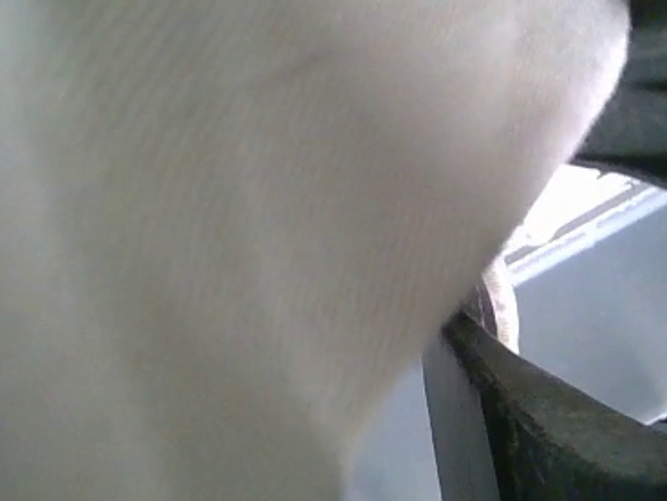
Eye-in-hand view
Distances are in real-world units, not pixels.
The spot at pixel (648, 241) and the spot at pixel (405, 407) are 142 mm apart.
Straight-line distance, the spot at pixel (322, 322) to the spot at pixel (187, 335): 16 mm.
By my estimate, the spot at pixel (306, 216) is 82 mm from the camera.
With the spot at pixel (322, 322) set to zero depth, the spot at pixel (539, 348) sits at 291 mm.
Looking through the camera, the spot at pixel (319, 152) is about 81 mm away.
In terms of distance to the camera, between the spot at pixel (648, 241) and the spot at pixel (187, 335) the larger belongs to the spot at pixel (648, 241).
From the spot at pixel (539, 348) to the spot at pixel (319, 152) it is 319 mm.
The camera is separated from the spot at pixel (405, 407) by 365 mm.
